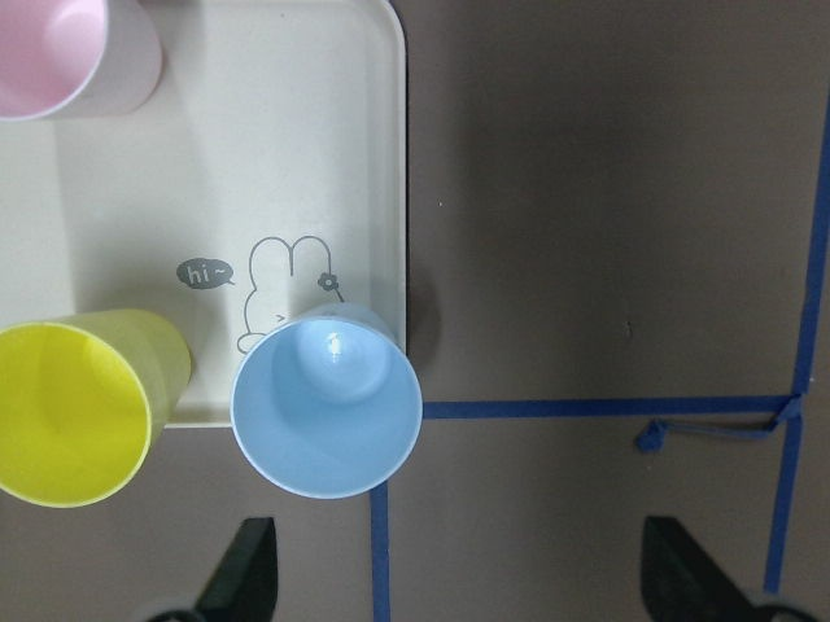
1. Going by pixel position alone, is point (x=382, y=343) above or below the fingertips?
above
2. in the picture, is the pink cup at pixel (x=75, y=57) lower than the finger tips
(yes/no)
no
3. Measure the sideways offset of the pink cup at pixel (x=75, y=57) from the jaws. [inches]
left by 6.8 inches
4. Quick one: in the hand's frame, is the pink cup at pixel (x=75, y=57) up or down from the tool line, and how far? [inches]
up by 6.4 inches
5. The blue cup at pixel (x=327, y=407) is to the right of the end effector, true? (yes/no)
no
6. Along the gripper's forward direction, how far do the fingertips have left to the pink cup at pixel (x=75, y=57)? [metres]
0.138 metres
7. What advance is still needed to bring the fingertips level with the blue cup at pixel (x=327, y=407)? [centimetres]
15.2 centimetres
